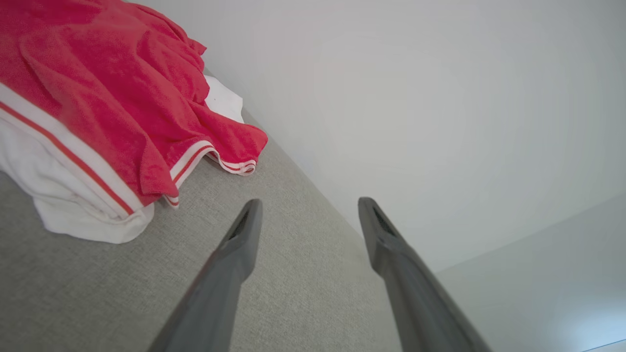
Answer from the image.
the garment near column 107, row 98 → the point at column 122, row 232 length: 94 millimetres.
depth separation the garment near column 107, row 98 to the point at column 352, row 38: 291 millimetres.
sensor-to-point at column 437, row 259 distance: 743 millimetres.
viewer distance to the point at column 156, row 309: 158 millimetres.
